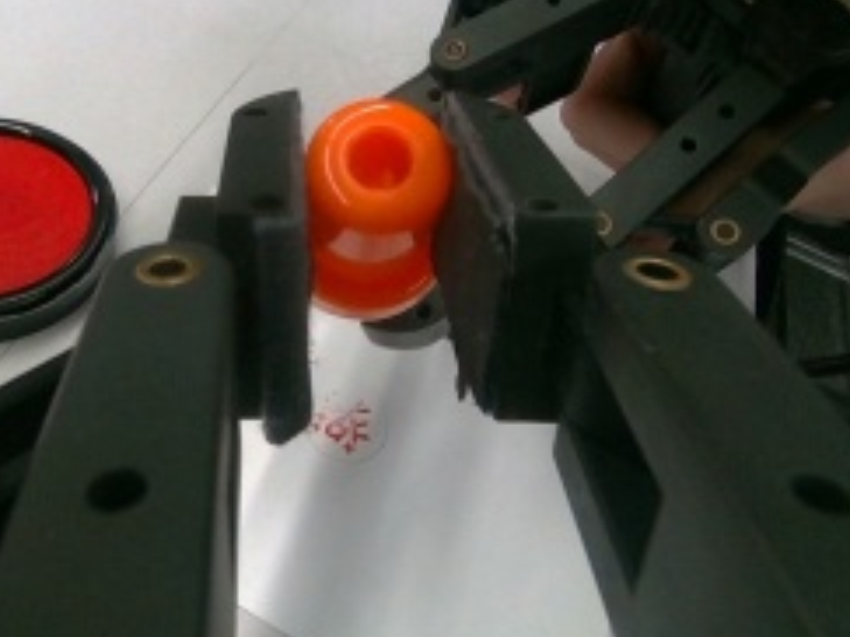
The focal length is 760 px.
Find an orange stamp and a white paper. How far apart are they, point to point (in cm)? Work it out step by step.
Orange stamp: at (376, 204), depth ≈ 10.0 cm
White paper: at (418, 547), depth ≈ 18.4 cm
Difference across the image ≈ 8.2 cm
Depth difference = 18.4 - 10.0 = 8.4 cm
Total distance = sqrt(difference across the image^2 + depth difference^2) = sqrt(8.2^2 + 8.4^2) = 11.7 cm
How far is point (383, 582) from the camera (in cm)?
17.7
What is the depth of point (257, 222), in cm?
8.0
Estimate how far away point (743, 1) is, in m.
0.145
